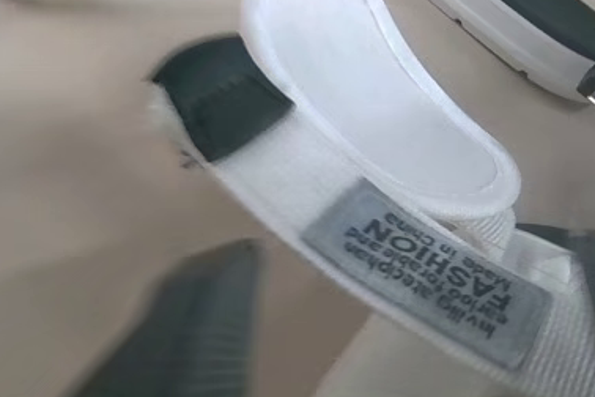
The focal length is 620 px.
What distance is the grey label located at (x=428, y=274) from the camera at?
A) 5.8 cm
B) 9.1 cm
B) 9.1 cm
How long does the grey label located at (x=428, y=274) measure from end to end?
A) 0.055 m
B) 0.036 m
B) 0.036 m
